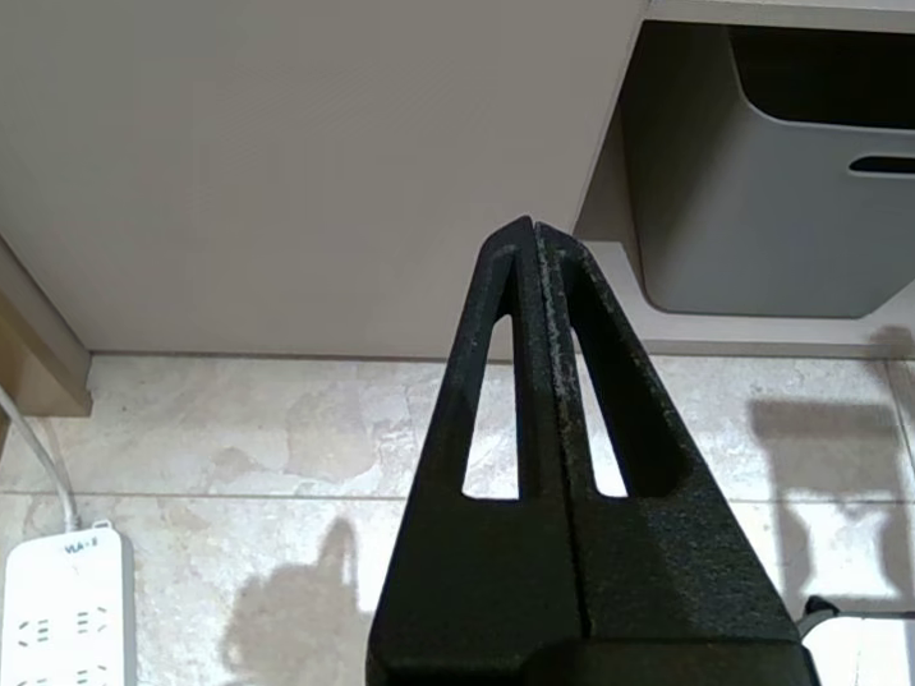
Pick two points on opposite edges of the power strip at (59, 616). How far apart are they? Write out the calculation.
Real span ≈ 10.6 cm
Edges: (3, 616), (132, 616)
Span in the image = 132 - 3 = 129 px
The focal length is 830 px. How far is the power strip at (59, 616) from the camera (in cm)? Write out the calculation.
Distance from the camera = focal length * real span / span in the image = 830 * 10.6 / 129 = 68.2 cm
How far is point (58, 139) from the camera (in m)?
0.511
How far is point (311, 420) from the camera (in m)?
0.795
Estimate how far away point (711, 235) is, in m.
0.689
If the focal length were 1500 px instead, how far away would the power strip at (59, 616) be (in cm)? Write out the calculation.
Distance from the camera = focal length * real span / span in the image = 1500 * 10.6 / 129 = 123.3 cm
